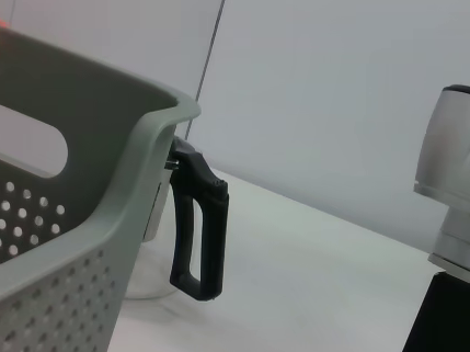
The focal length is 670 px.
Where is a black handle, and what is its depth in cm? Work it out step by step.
Pixel: (194, 181)
Opposite edges: (197, 152), (200, 300)
Apparent size = √((200 − 197)² + (300 − 152)²) = 148 px
Actual size ≈ 10.9 cm
Depth = focal length × actual size / apparent size = 670 × 10.9 / 148 = 49.3 cm
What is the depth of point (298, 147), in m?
0.887
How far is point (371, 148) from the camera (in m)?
0.864
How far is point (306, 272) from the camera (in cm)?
66.5
